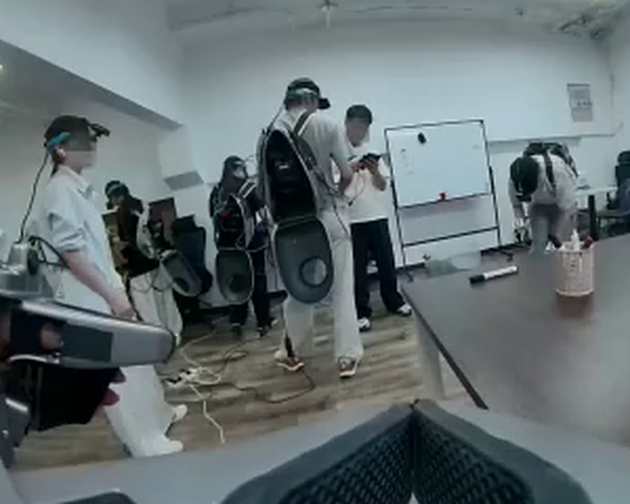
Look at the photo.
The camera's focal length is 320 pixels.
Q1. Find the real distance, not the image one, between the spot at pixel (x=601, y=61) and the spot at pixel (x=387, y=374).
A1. I'd say 522.6 cm.

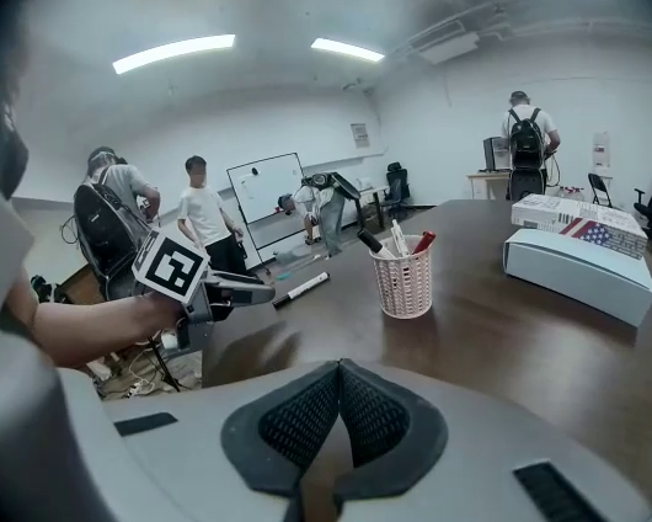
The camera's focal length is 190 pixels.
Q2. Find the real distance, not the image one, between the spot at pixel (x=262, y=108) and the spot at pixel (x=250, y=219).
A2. I'd say 198.4 cm.

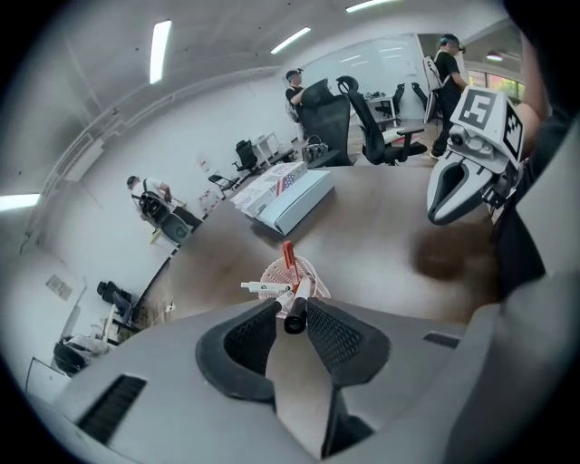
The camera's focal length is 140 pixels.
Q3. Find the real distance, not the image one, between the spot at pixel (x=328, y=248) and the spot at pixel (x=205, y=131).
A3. I'd say 405.2 cm.

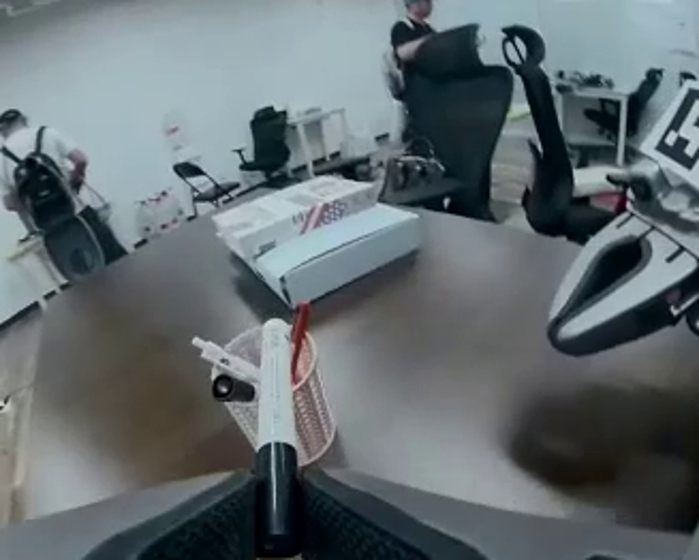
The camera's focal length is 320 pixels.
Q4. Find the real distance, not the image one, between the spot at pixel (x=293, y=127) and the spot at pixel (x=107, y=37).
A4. I'd say 236.4 cm.

